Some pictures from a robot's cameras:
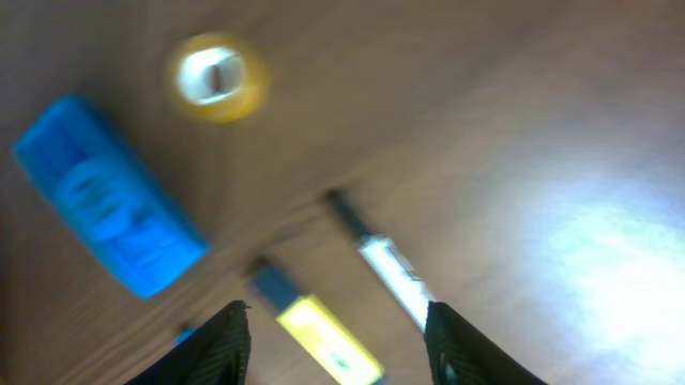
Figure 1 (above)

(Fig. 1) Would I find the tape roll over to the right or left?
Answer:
left
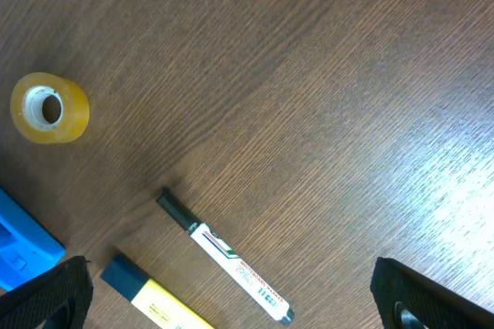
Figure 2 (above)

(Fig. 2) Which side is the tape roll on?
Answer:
left
